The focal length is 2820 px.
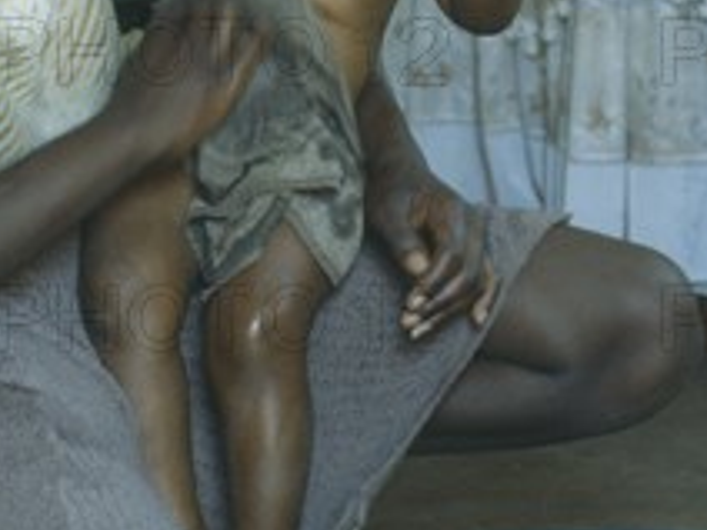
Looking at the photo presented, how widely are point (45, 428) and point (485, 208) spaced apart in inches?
25.3

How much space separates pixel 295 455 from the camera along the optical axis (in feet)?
8.51

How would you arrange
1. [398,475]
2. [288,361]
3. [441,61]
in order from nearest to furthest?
[288,361] → [398,475] → [441,61]

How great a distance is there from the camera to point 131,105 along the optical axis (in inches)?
94.0

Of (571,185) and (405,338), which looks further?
(571,185)

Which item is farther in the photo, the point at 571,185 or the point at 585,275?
the point at 571,185

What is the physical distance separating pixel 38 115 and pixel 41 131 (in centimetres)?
2

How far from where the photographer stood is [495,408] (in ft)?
9.30

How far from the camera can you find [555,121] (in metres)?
3.97

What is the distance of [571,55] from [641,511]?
85 cm

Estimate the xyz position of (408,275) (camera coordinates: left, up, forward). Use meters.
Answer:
(-0.05, -0.01, 2.75)

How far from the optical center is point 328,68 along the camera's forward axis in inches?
107

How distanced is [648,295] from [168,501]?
0.58 metres

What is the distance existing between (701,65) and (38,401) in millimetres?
1592

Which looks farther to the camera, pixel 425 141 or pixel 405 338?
pixel 425 141

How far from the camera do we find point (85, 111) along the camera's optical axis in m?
2.64

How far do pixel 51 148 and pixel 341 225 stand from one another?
1.31 feet

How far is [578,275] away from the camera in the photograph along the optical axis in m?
2.82

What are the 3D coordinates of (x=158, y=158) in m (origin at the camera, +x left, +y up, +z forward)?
(0.17, 0.09, 2.40)

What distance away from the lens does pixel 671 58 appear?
3813 mm

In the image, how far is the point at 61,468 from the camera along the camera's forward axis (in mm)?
2387

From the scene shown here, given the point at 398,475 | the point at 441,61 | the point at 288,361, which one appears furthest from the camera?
the point at 441,61

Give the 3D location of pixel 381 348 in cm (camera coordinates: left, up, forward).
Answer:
(-3, -8, 275)
